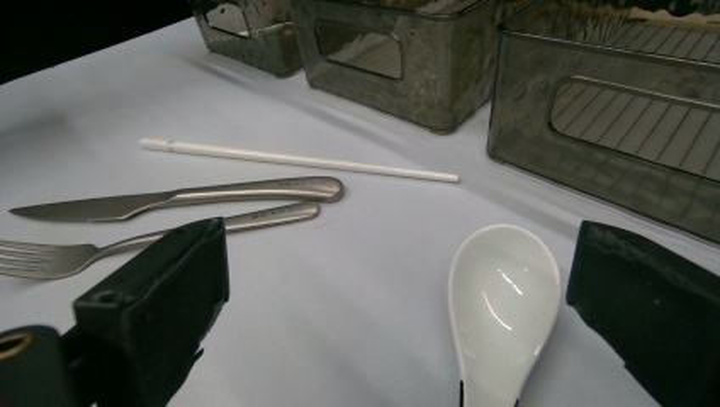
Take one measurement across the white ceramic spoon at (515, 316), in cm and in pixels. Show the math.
Actual size ≈ 3.8 cm
Edge pixels: (450, 316), (556, 316)
Size in pixels = 556 - 450 = 106 px
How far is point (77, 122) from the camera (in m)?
0.343
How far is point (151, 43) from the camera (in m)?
0.486
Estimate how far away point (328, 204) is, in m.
0.216
